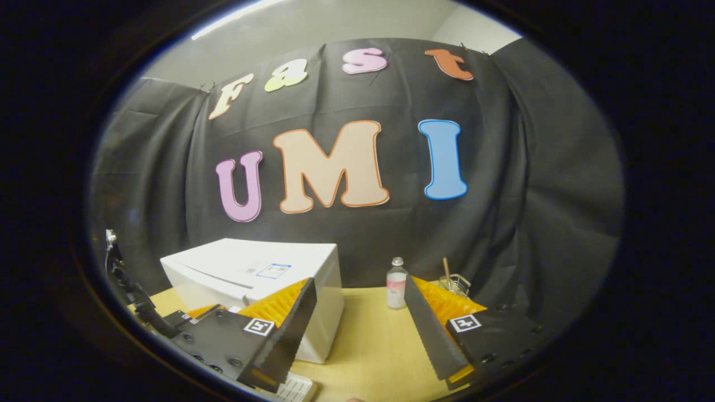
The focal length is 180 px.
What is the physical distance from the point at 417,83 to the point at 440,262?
0.746m

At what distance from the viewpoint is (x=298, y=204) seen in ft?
1.822

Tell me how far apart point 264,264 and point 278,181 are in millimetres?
354

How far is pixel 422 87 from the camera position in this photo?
19.40 inches

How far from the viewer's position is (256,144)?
560 millimetres

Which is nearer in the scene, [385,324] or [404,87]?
[385,324]

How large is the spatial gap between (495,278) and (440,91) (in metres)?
0.905

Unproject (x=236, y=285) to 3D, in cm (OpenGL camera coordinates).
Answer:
(-19.2, -14.2, -20.6)

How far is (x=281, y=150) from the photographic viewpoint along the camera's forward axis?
548 mm

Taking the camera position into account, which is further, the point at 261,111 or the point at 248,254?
the point at 261,111

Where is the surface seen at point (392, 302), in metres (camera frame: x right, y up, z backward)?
(0.094, -0.301, -0.419)

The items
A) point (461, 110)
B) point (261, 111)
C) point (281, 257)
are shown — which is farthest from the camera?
point (261, 111)

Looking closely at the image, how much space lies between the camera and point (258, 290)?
0.203m

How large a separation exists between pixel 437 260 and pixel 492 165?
43.2 cm

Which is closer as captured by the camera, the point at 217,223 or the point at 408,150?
the point at 408,150

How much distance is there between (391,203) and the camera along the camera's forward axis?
53.2cm

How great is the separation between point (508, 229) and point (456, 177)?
0.360 meters

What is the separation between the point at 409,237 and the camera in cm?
54.0

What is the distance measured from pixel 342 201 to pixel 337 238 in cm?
13.5

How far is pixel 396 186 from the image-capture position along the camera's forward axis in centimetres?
52.6

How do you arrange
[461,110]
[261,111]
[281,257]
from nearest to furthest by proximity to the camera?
[281,257] < [461,110] < [261,111]

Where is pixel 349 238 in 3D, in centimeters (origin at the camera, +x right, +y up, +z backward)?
(-2.7, -11.5, -55.1)

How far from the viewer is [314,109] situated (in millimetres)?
534
